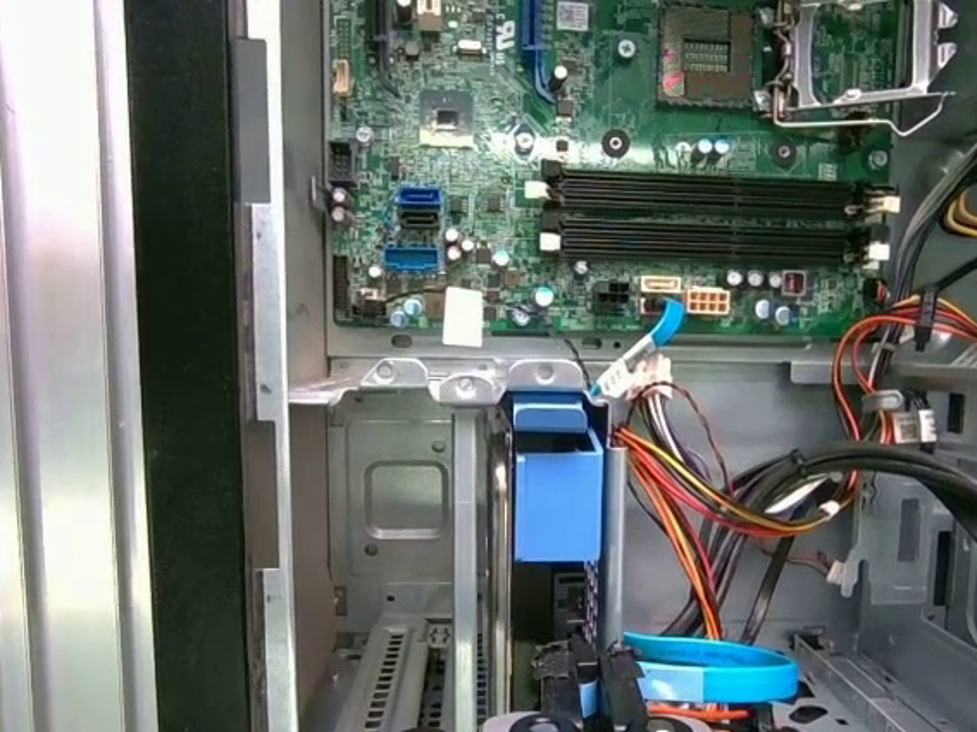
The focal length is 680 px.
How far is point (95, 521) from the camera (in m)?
0.310
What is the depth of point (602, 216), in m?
0.294
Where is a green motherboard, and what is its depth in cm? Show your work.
Position in the image: (569, 159)
Endpoints: (328, 164), (888, 169)
Span in the image = sqrt((888 - 328)^2 + (169 - 164)^2) = 560 px
True span: about 24.7 cm
Depth = focal length * true span / span in the image = 680 * 24.7 / 560 = 30.0 cm
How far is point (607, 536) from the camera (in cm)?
17.5
